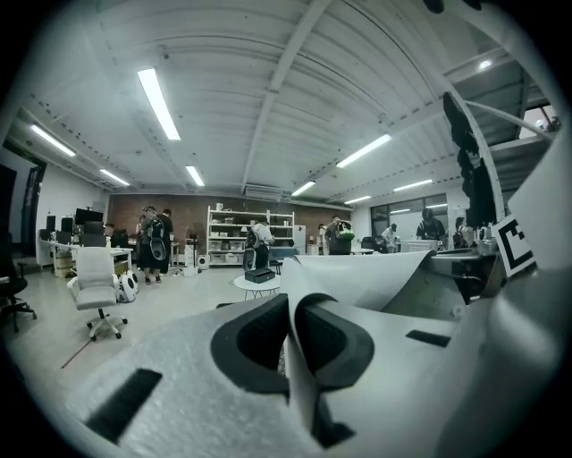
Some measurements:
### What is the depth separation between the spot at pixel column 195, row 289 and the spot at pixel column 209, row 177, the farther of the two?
Estimated 5.0 feet.

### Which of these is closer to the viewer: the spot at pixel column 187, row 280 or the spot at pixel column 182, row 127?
The spot at pixel column 182, row 127 is closer to the camera.

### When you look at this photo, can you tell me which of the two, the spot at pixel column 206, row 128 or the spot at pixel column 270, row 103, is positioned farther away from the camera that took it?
The spot at pixel column 206, row 128, it's more distant.

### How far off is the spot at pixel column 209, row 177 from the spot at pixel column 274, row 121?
About 9.8 feet, straight-line.

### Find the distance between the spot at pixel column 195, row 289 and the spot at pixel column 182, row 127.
Roughly 9.9 feet in a straight line.

